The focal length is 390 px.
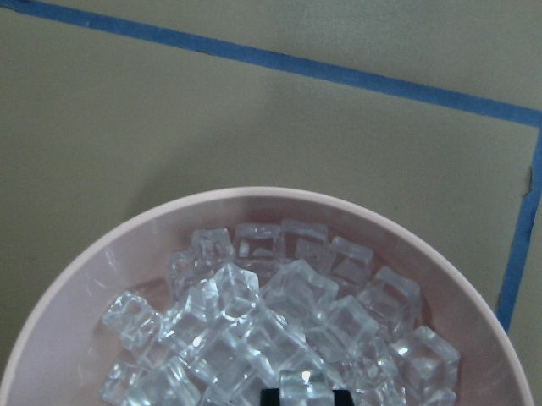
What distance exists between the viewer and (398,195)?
0.778 ft

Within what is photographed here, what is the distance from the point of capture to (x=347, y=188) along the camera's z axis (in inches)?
9.38

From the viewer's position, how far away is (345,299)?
7.06 inches

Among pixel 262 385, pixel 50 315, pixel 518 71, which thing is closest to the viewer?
pixel 50 315

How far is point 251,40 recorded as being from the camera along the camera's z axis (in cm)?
24.2

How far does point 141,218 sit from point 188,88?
0.125 meters

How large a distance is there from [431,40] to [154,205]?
0.648 ft

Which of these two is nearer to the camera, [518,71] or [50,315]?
[50,315]

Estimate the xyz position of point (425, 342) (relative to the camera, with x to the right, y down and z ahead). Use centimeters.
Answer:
(7.0, 6.5, 17.9)

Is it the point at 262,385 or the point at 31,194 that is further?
the point at 31,194

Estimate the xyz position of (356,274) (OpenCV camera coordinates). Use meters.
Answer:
(0.039, 0.034, 0.181)

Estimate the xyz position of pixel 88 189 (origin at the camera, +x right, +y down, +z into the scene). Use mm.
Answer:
(-116, -8, 247)

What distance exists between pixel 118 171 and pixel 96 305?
9.5 centimetres

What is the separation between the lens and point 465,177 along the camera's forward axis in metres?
0.235

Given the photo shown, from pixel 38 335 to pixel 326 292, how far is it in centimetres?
12.0

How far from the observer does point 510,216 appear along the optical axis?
23.3 centimetres

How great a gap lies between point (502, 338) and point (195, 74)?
0.210 m

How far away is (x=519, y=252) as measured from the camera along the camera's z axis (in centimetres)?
23.3

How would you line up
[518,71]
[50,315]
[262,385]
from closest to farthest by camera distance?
[50,315], [262,385], [518,71]

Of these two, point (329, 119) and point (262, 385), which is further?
point (329, 119)

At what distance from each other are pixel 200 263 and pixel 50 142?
138mm

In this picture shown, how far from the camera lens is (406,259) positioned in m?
0.159

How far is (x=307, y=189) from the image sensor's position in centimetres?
24.0
